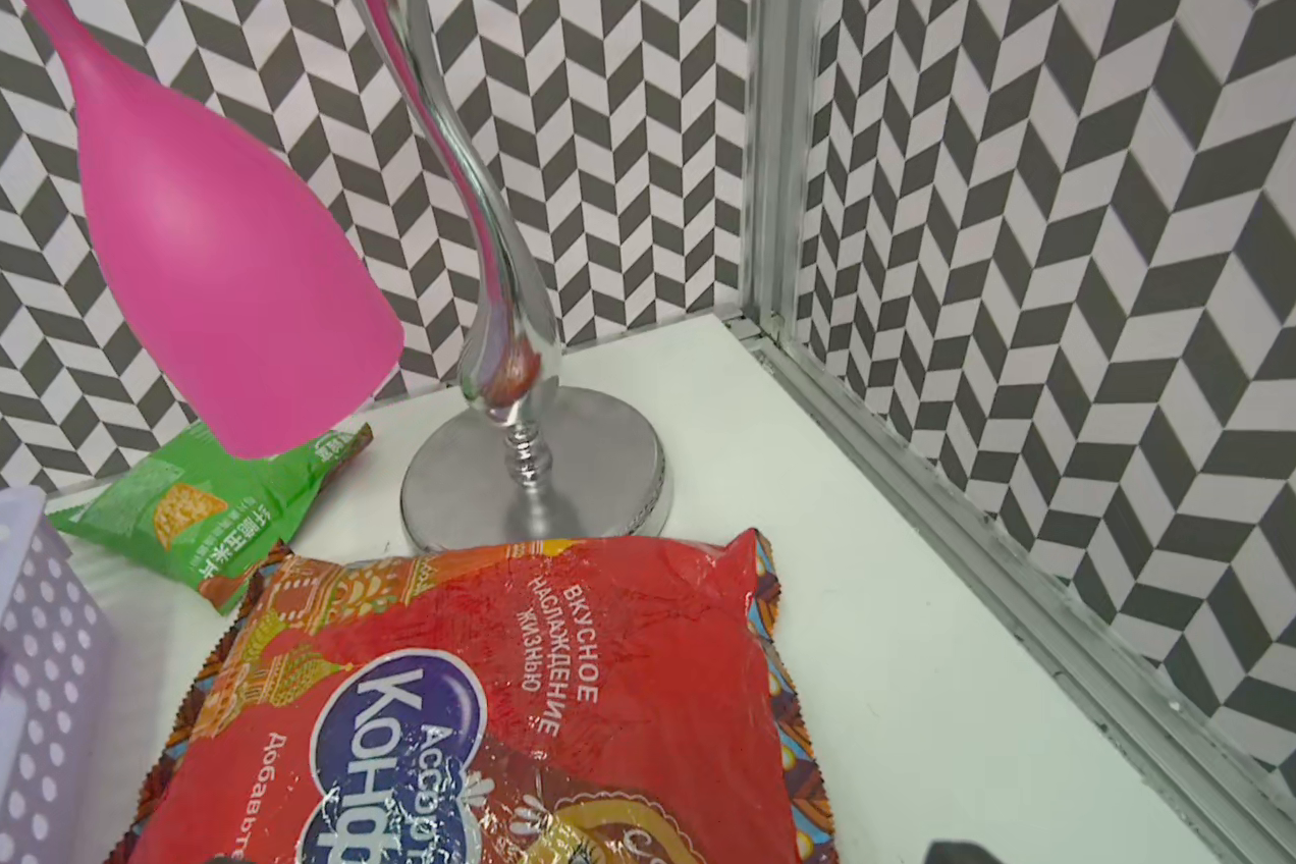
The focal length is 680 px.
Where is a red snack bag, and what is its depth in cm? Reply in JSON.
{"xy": [522, 774], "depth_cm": 21.8}
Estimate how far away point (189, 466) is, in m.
0.386
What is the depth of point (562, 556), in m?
0.283
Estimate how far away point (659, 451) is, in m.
0.366
